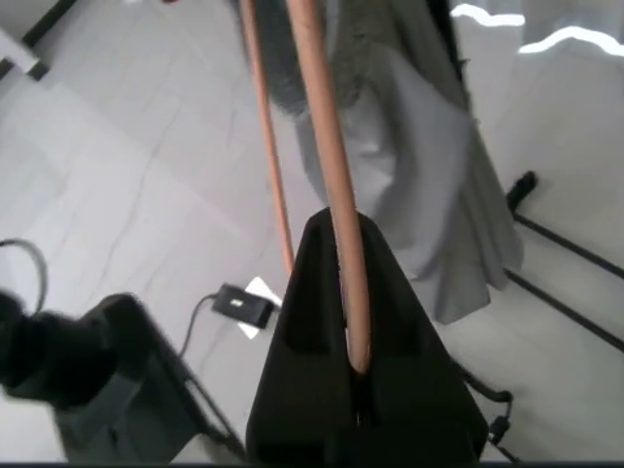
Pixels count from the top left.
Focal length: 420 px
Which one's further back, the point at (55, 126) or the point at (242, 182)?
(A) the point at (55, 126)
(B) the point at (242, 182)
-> A
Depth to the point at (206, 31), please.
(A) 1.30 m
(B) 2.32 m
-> B
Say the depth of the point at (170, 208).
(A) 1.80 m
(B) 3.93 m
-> A
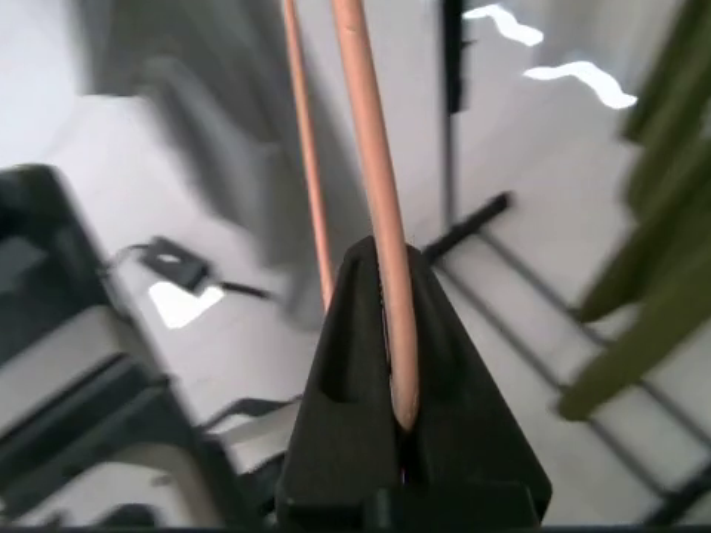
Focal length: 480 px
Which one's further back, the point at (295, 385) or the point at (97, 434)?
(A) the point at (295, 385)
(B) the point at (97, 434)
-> A
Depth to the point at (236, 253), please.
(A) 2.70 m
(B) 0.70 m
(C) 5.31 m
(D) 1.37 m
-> D
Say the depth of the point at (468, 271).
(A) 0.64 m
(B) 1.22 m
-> B
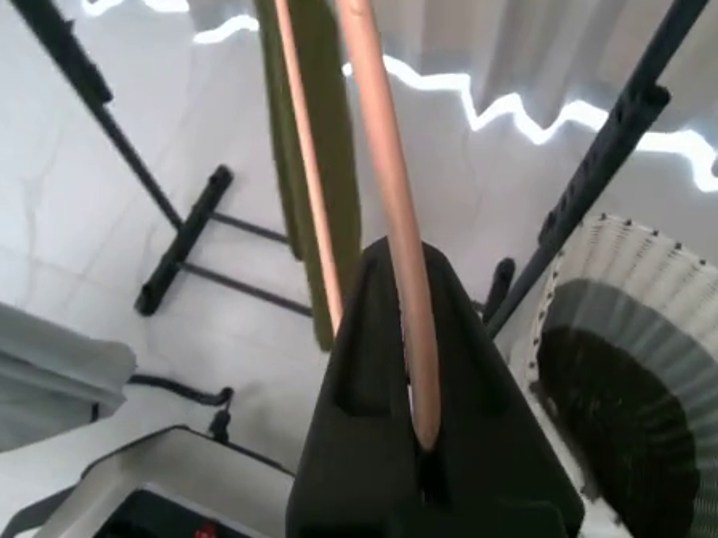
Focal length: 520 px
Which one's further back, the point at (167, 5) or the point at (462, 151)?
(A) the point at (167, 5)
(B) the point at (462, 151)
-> A
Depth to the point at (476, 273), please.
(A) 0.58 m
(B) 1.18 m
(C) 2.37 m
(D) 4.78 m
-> B
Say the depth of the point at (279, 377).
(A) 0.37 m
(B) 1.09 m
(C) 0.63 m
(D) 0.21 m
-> B
